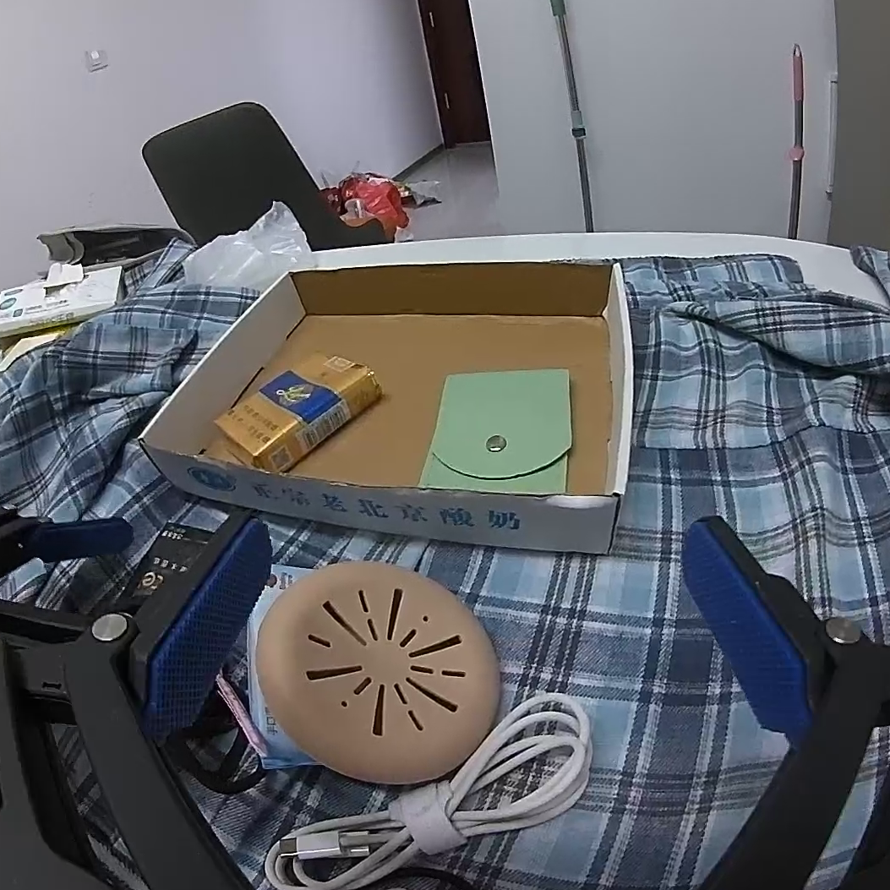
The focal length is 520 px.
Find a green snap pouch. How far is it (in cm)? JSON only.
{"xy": [505, 427], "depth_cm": 26.0}
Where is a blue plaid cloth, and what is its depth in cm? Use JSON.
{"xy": [870, 454], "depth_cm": 20.8}
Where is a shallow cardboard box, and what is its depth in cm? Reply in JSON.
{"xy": [420, 324], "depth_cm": 35.9}
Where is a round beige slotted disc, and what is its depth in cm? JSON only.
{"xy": [378, 671], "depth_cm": 14.3}
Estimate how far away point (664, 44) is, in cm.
103.9
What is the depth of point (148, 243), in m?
0.538
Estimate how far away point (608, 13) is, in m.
1.036
